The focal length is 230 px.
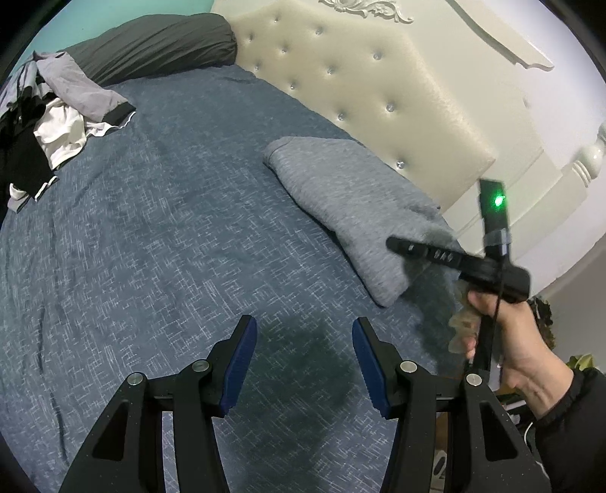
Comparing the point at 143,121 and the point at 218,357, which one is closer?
the point at 218,357

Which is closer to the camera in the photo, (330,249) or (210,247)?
(210,247)

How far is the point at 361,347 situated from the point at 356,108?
1.836ft

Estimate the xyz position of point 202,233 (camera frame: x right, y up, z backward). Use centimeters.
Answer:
(-12.2, 3.1, -26.3)

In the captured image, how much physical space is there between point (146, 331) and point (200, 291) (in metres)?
0.074

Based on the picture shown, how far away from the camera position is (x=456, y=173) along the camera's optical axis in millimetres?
397

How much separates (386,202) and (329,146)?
0.144 meters

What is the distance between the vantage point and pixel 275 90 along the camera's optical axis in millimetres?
563

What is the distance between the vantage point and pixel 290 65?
50.9cm

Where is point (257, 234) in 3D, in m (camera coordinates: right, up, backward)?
(-0.058, 0.031, -0.285)

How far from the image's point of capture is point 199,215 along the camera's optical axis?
0.904 ft

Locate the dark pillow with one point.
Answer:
(152, 46)

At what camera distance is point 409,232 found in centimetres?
29.9

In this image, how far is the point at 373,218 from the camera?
301mm

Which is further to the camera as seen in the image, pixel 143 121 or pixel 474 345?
pixel 143 121

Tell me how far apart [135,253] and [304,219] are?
22.5 cm

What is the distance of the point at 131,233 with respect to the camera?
229 millimetres

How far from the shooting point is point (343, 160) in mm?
371

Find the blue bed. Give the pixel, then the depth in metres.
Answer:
[159, 234], 0.243 metres
